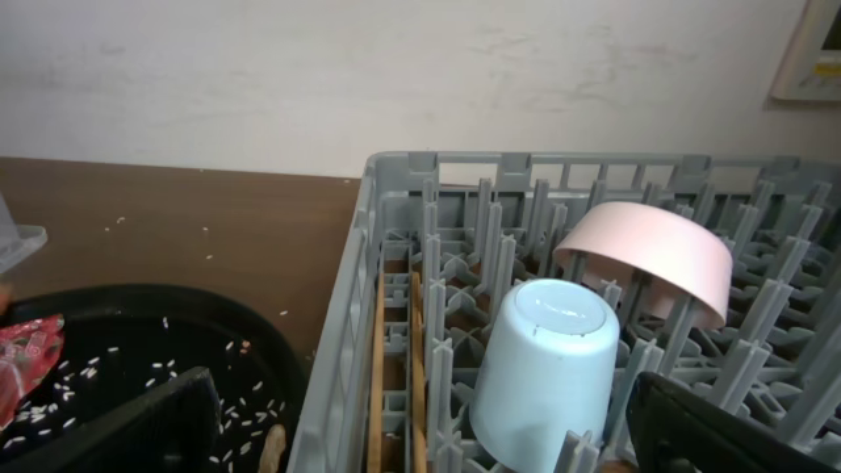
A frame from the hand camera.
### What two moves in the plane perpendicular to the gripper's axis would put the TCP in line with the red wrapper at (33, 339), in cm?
To line the gripper up with the red wrapper at (33, 339) in its own frame, it should move 29.9 cm left and 13.9 cm down.

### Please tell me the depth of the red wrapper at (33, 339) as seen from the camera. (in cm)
The distance between the lens and the red wrapper at (33, 339) is 32.8 cm.

